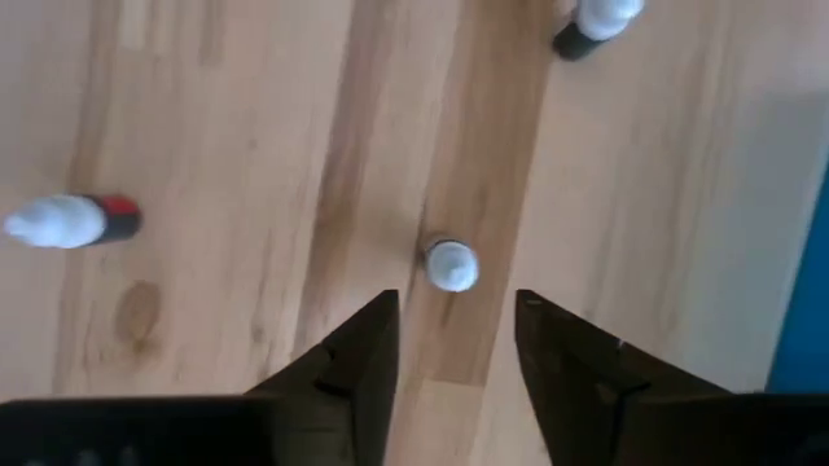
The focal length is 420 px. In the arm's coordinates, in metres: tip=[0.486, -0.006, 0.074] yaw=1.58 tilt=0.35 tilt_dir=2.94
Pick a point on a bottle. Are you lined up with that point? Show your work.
Bottle: pixel (65, 220)
Going straight down, the gripper lands at: (441, 284)
Gap right in the picture ≈ -0.123 m
Gap up in the picture ≈ 0.022 m
Picture right, in the arm's axes = (cos(yaw), sin(yaw)) = (cos(1.58), sin(1.58)) = (-0.009, 1.000)
Picture up, in the arm's axes = (-sin(yaw), cos(yaw)) = (-1.000, -0.009)
Move = gap right × picture right + gap up × picture up = -0.123 × (-0.009, 1.000) + 0.022 × (-1.000, -0.009) = (-0.021, -0.123) m
New position = tip + move = (0.486, -0.006) + (-0.021, -0.123) = (0.465, -0.129) m
Distance to move = √((-0.021)² + (-0.123)²) = 0.125 m
Lined up (within 0.02 m)? 0.125 ≥ 0.02, so no
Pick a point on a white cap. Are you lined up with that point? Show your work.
White cap: pixel (450, 256)
Going straight down, the gripper lands at: (441, 284)
Gap right in the picture ≈ 0.003 m
Gap up in the picture ≈ 0.010 m
Picture right, in the arm's axes = (cos(yaw), sin(yaw)) = (cos(1.58), sin(1.58)) = (-0.009, 1.000)
Picture up, in the arm's axes = (-sin(yaw), cos(yaw)) = (-1.000, -0.009)
Move = gap right × picture right + gap up × picture up = 0.003 × (-0.009, 1.000) + 0.010 × (-1.000, -0.009) = (-0.010, 0.003) m
New position = tip + move = (0.486, -0.006) + (-0.010, 0.003) = (0.476, -0.003) m
Distance to move = √((-0.010)² + 0.003²) = 0.010 m
Lined up (within 0.02 m)? 0.010 < 0.02, so yes
